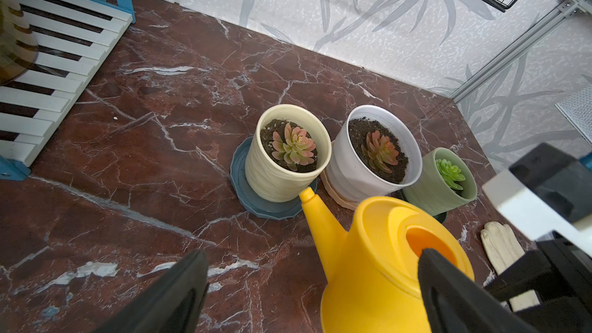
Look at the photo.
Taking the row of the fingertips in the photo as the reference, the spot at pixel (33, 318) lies below it.
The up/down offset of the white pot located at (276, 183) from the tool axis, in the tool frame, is 8 centimetres down.
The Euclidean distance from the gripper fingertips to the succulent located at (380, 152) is 26 centimetres.
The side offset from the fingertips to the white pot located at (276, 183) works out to 4 centimetres left.
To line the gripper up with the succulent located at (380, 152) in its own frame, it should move 10 centimetres right and 8 centimetres down.
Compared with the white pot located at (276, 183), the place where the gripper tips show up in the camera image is lower.
